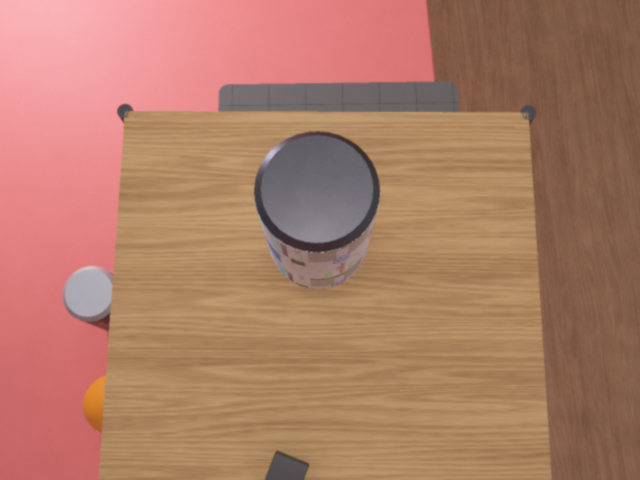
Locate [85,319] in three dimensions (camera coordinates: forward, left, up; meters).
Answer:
(0.694, 0.219, -0.074)

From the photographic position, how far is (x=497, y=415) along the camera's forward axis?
18.73 inches

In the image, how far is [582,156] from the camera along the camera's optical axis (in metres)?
1.738

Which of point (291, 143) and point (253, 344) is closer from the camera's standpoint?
point (291, 143)

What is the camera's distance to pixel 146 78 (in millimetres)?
893

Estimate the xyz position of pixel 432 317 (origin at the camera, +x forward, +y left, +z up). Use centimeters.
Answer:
(49.0, -7.4, -5.1)

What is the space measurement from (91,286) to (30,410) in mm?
201

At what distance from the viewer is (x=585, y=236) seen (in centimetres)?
169.3

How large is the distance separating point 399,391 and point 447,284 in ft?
0.255

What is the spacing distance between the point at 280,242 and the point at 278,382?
13.2cm

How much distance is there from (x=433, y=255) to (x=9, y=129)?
0.601 meters

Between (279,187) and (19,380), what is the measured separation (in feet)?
1.826

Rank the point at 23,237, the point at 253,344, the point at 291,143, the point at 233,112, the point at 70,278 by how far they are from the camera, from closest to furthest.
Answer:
the point at 291,143 → the point at 253,344 → the point at 233,112 → the point at 70,278 → the point at 23,237

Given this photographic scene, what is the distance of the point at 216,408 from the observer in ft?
1.566

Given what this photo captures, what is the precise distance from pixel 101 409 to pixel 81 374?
7.9 centimetres

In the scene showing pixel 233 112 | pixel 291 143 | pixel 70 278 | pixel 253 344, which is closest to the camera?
pixel 291 143

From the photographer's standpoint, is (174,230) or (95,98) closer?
(174,230)

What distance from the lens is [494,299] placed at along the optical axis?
493 mm

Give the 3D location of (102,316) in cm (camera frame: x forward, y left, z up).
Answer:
(69.6, 20.4, -7.2)

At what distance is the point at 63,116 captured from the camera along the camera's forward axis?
883mm

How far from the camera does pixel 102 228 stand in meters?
0.851

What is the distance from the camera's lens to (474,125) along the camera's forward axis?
1.711 ft

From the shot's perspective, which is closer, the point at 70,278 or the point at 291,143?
the point at 291,143
